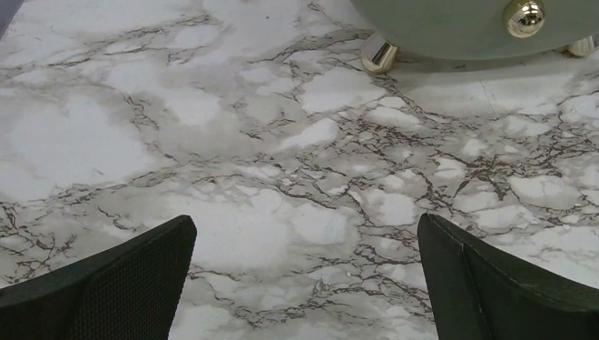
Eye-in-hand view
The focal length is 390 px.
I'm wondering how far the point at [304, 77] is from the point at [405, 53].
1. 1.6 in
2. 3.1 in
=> 2
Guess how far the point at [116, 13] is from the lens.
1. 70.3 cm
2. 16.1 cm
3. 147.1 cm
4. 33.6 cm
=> 4
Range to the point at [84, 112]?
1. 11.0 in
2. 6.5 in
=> 1
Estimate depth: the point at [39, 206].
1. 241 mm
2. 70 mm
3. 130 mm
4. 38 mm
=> 1
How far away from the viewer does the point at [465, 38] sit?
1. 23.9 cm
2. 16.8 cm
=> 1
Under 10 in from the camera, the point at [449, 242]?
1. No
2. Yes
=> 2
